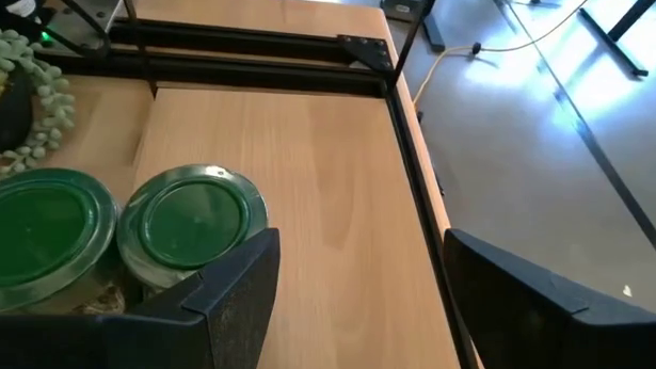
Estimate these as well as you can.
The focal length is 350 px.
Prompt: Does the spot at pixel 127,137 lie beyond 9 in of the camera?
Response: Yes.

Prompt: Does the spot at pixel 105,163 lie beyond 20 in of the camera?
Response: No.

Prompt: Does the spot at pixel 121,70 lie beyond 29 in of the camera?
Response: No.

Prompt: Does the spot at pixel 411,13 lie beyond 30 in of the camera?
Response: Yes.

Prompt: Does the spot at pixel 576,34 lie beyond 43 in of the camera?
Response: Yes.

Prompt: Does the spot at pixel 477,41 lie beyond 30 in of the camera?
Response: Yes.

